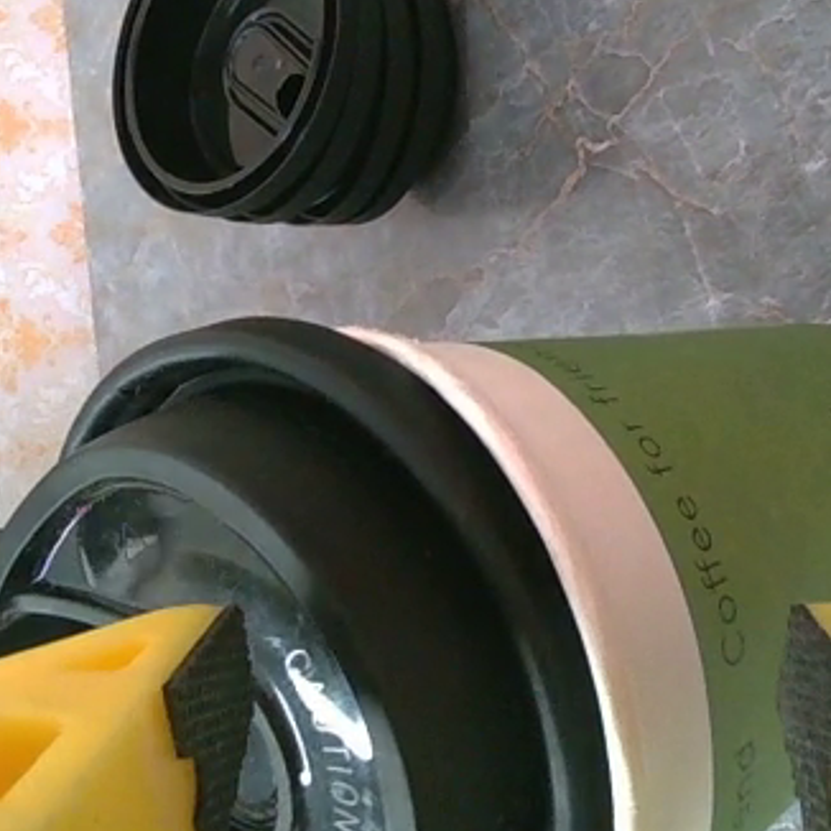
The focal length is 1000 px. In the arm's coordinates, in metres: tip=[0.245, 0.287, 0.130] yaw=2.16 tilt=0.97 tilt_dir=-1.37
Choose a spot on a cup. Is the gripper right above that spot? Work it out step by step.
Cup: pixel (758, 511)
Spot straight below the gripper: (586, 622)
Gap right in the image ≈ -0.005 m, ignoring height (the point only appears right of the landing spot because of the viewpoint)
Gap up in the image ≈ 0.002 m
Image right, in the arm's axes = (cos(yaw), sin(yaw)) = (cos(2.16), sin(2.16)) = (-0.556, 0.831)
Image up, in the arm's axes = (-sin(yaw), cos(yaw)) = (-0.831, -0.556)
Move = gap right · image right + gap up · image up = -0.005 · (-0.556, 0.831) + 0.002 · (-0.831, -0.556) = (0.001, -0.005) m
Target = tip + move = (0.245, 0.287) + (0.001, -0.005) = (0.246, 0.282) m
Length of the move = √(0.001² + (-0.005)²) = 0.005 m
Lined up (within 0.02 m)? 0.005 < 0.02, so yes
